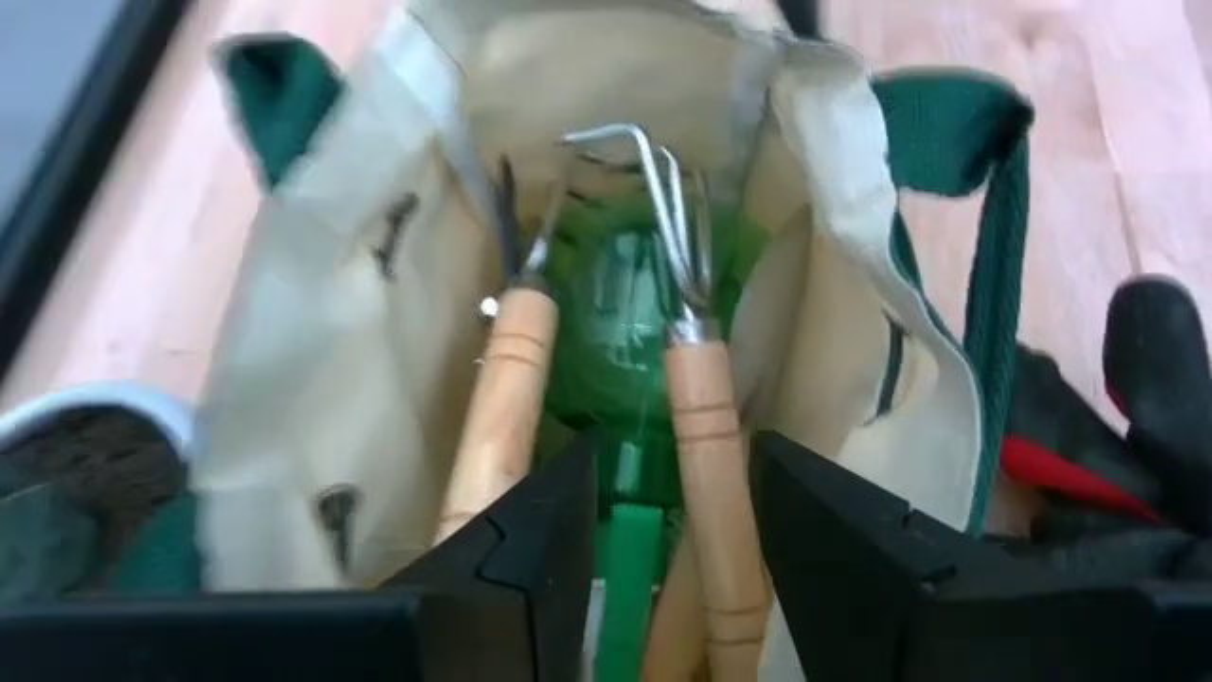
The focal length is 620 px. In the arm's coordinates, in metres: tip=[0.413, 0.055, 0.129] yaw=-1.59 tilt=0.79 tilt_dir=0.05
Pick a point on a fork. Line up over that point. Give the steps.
Fork: at (705, 423)
Where the gripper would land: (667, 495)
Offset right in the image ≈ 0.010 m
Offset up in the image ≈ 0.016 m
Image right, in the arm's axes = (cos(yaw), sin(yaw)) = (cos(-1.59), sin(-1.59)) = (-0.019, -1.000)
Image up, in the arm's axes = (-sin(yaw), cos(yaw)) = (1.000, -0.019)
Move = offset right * image right + offset up * image up = 0.010 * (-0.019, -1.000) + 0.016 * (1.000, -0.019) = (0.016, -0.010) m
Target = tip + move = (0.413, 0.055) + (0.016, -0.010) = (0.429, 0.045) m
Distance to move = sqrt(0.016^2 + (-0.010)^2) = 0.019 m
Lined up before moving (within 0.02 m)? 0.019 < 0.02, so yes
